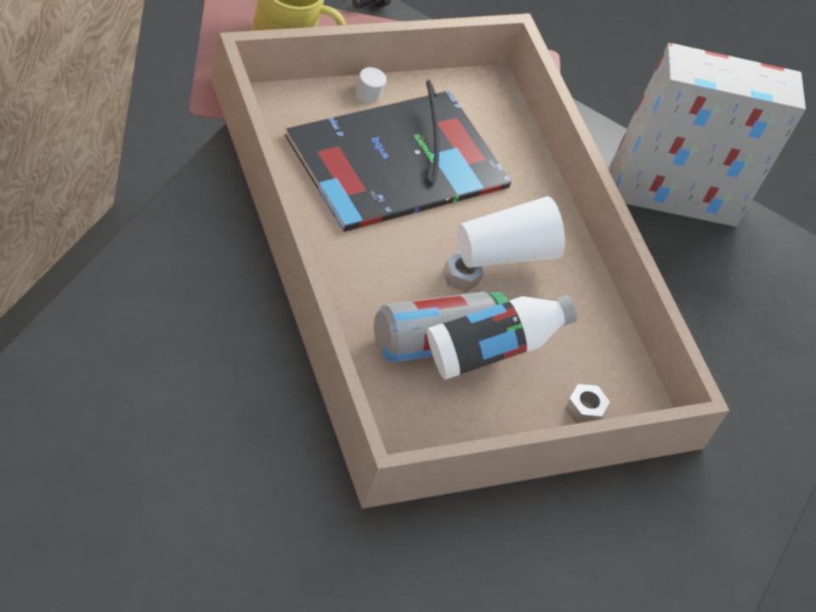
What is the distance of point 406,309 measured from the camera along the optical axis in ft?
5.910

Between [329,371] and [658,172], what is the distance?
0.512 metres

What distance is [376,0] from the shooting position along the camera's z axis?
215.9 centimetres

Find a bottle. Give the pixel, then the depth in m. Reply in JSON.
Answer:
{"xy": [497, 333], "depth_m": 1.759}

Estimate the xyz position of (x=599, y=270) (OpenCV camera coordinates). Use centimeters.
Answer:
(22.3, -4.1, 198.4)

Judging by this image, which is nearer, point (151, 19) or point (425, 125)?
point (425, 125)

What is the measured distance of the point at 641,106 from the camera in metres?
2.008

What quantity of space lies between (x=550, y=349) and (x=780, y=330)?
298mm

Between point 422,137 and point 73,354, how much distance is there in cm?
52.3

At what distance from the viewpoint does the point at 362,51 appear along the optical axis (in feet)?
6.751

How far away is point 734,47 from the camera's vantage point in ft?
11.195

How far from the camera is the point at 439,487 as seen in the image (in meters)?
1.733

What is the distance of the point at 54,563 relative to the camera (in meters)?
1.601

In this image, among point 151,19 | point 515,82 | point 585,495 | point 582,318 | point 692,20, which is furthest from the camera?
point 692,20

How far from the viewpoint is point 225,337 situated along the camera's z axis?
5.926 feet

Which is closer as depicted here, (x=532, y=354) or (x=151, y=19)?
(x=532, y=354)

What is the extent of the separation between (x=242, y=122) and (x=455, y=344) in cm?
38.6

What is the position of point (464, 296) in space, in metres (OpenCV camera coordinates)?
(0.061, -0.011, 1.838)
